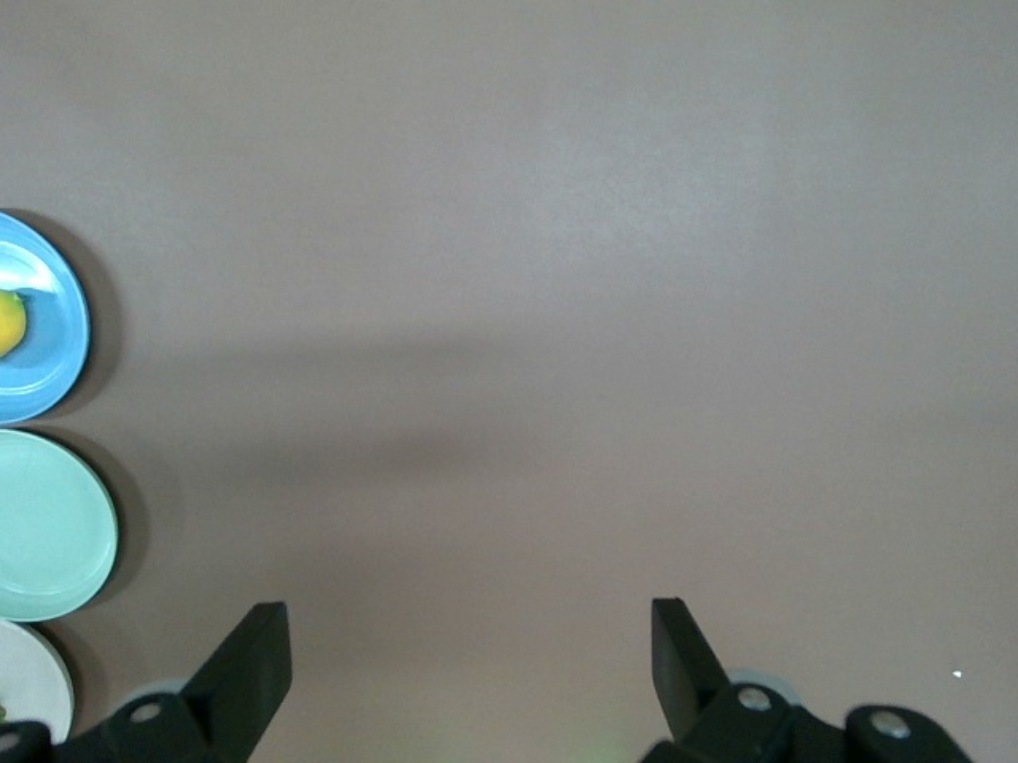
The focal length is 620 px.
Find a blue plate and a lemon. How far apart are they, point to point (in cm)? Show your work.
Blue plate: at (40, 369), depth: about 57.3 cm
Lemon: at (11, 309), depth: about 53.7 cm
Gap across the image: about 5.2 cm
Depth gap = 57.3 - 53.7 = 3.6 cm
Straight-line distance = sqrt(gap across the image^2 + depth gap^2) = sqrt(5.2^2 + 3.6^2) = 6.3 cm
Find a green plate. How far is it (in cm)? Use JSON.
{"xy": [58, 517], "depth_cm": 60.9}
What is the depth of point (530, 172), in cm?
54.2
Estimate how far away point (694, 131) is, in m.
0.532
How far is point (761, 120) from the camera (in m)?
0.529
